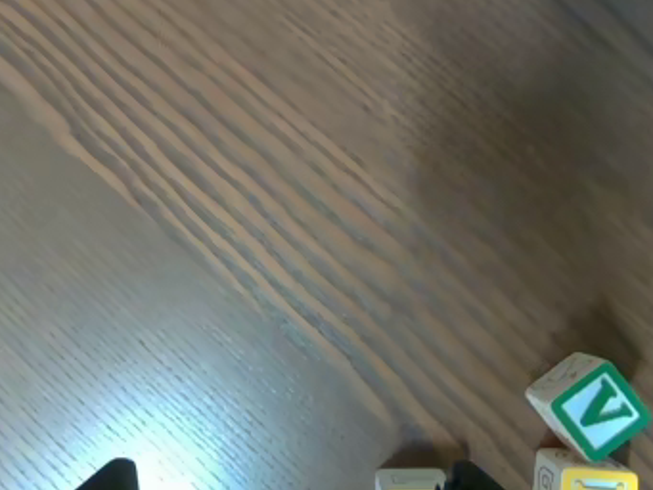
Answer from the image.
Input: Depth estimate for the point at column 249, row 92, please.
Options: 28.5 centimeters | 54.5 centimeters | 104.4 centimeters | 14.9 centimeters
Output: 28.5 centimeters
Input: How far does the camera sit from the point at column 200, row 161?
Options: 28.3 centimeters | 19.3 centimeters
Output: 28.3 centimeters
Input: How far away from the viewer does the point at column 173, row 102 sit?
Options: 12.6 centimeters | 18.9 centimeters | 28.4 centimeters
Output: 28.4 centimeters
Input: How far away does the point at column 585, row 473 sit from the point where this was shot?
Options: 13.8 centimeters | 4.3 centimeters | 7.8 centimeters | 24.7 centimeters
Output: 24.7 centimeters
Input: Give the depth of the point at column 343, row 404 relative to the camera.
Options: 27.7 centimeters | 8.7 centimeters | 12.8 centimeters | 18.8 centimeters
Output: 27.7 centimeters
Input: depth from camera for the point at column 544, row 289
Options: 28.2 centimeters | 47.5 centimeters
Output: 28.2 centimeters
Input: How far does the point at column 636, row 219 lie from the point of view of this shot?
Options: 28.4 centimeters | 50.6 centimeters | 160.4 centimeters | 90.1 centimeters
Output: 28.4 centimeters
